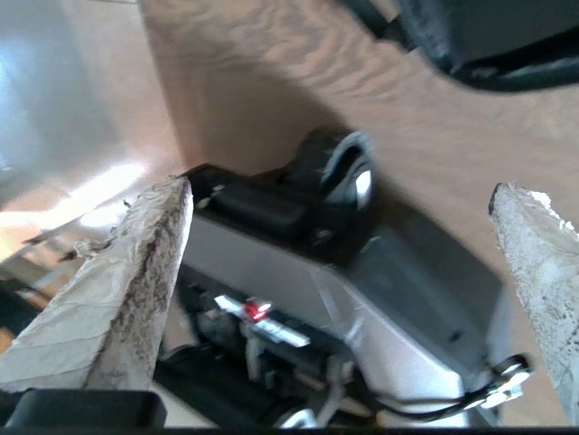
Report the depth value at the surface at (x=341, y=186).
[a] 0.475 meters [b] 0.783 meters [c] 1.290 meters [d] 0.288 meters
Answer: [a]
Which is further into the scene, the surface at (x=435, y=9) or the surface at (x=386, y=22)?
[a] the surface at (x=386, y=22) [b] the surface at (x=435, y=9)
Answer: [a]
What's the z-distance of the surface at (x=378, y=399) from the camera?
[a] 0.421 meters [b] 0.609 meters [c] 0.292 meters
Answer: [a]
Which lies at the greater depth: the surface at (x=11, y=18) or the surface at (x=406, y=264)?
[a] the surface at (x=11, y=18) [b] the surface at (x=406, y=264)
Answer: [a]
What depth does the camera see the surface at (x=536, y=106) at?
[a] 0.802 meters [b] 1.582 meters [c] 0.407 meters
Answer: [c]
